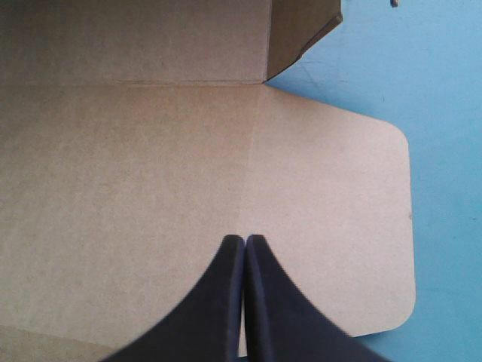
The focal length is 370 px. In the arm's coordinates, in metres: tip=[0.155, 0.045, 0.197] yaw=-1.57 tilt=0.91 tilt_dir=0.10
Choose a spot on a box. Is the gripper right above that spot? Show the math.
Box: pixel (151, 167)
Going straight down, the gripper lands at: (265, 316)
Offset right in the image: about -0.080 m
Offset up in the image: about 0.099 m
Image right, in the arm's axes = (cos(yaw), sin(yaw)) = (cos(-1.57), sin(-1.57)) = (0.001, -1.000)
Image up, in the arm's axes = (-sin(yaw), cos(yaw)) = (1.000, 0.001)
Move = offset right * image right + offset up * image up = -0.080 * (0.001, -1.000) + 0.099 * (1.000, 0.001) = (0.099, 0.080) m
Goal = tip + move = (0.155, 0.045) + (0.099, 0.080) = (0.254, 0.125) m
Distance to move = sqrt(0.099^2 + 0.080^2) = 0.127 m
Lined up (within 0.02 m)? 0.127 >= 0.02, so no
